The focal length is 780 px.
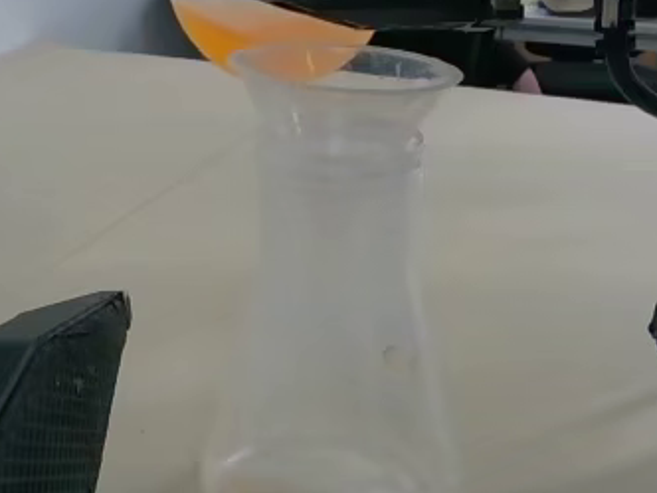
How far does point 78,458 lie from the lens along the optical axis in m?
0.081

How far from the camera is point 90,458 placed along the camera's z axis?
0.279ft

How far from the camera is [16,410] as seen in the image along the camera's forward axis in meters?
0.068

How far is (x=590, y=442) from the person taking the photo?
0.291 meters

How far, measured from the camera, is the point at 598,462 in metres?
0.281
